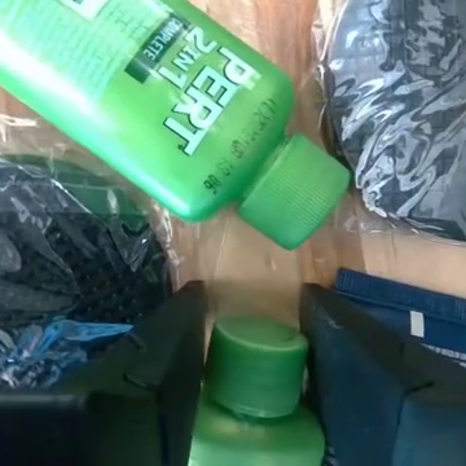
With x counting up from the image's left edge, would assigning the blue packet at (462, 328)'s x to the small green bottle at (255, 427) by mistake give an x that is too large or too small?
too large
Scrolling through this picture from its lower end, which of the cap at (298, 189) or the blue packet at (462, 328) do you come across first?
the blue packet
If the blue packet at (462, 328) were dragged vertically to the bottom of the photo, would the bottom-right quarter contain it?
yes
If the cap at (298, 189) is pushed straight away from the green bottle marked PERT at (135, 73), which way does the cap at (298, 189) slide in the image, right or left?
right
